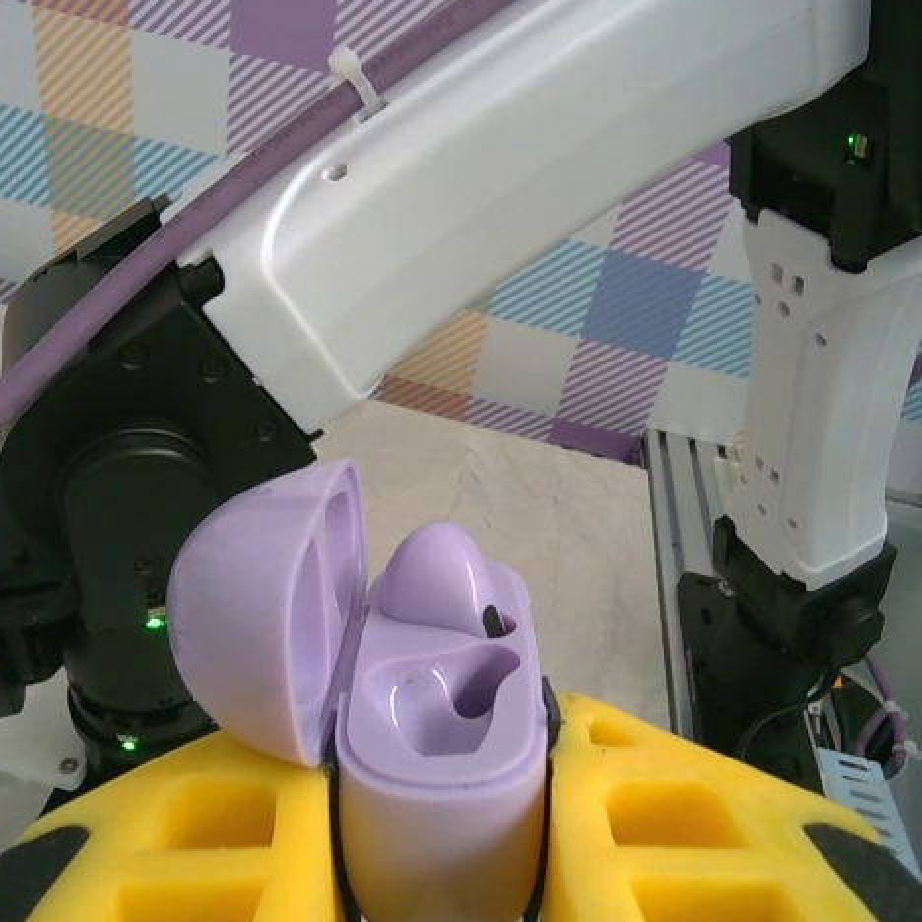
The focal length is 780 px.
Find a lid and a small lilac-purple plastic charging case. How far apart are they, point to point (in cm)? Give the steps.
Lid: at (266, 586), depth ≈ 6.8 cm
Small lilac-purple plastic charging case: at (294, 655), depth ≈ 6.8 cm
Offset across the image ≈ 0.7 cm
Depth offset = 6.8 - 6.8 = 0.0 cm
Total distance = √(offset across the image² + depth offset²) = √(0.7² + 0.0²) = 0.7 cm
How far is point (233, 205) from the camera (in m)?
0.180
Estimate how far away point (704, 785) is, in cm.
6.8
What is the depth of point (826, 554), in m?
0.377
